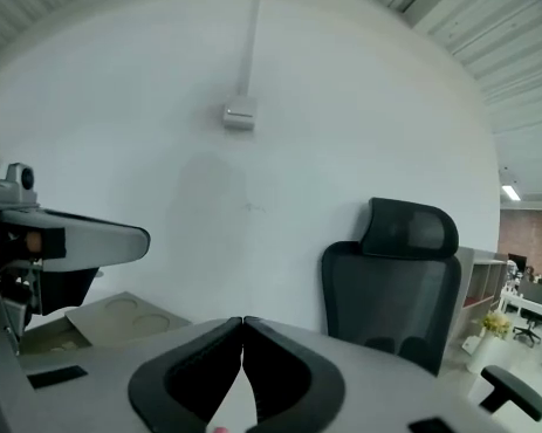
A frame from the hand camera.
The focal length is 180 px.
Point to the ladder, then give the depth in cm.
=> I can't spot any ladder.
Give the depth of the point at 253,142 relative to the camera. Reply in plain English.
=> The depth is 48.3 cm.
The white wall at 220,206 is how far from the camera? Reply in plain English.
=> 46.9 cm or so.
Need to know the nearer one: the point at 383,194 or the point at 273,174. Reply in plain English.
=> That would be the point at 273,174.
